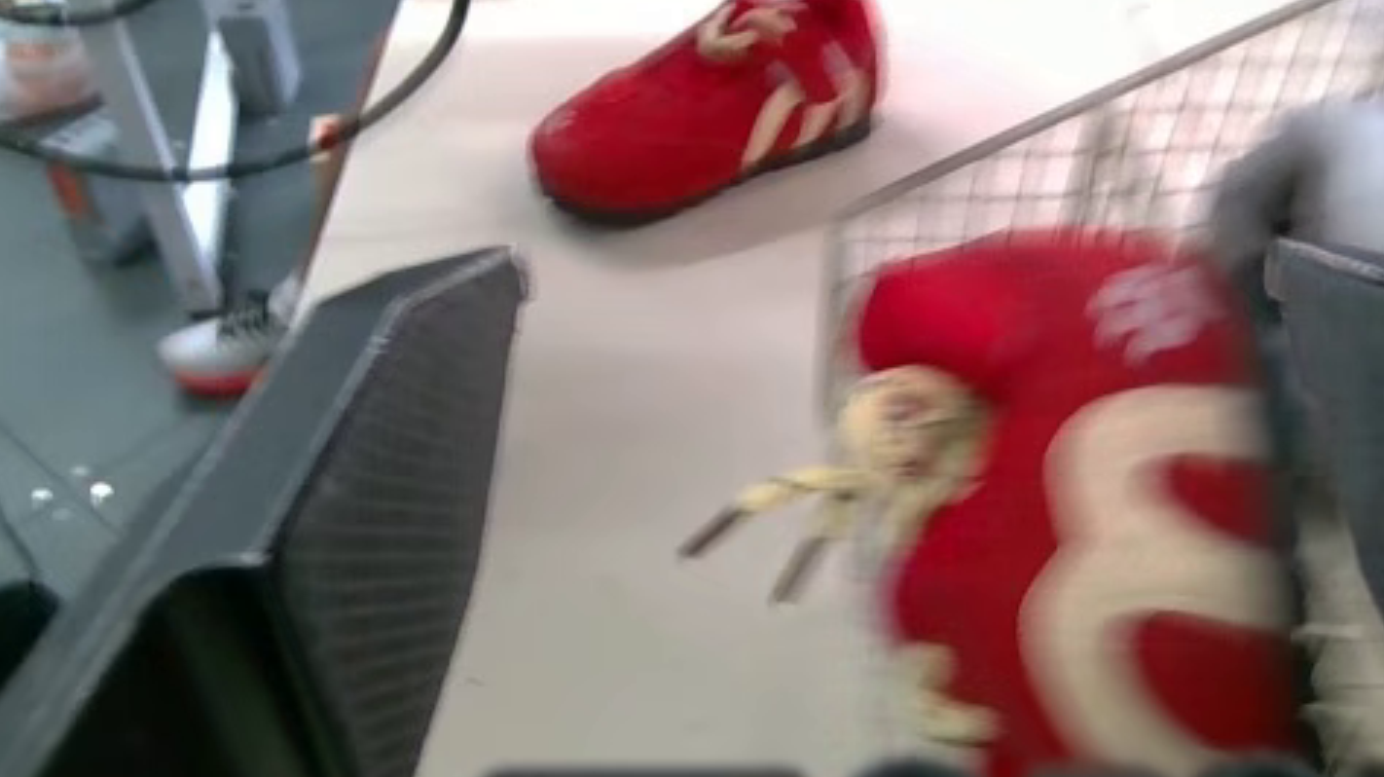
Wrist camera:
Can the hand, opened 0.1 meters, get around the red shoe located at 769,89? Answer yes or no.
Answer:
Yes
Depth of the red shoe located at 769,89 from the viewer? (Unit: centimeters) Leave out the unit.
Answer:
46.6
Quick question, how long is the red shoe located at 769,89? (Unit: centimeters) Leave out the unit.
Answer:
15.7
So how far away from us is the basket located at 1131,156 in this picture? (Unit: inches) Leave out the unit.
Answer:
11.3
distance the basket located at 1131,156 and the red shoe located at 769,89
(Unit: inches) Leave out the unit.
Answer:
8.2
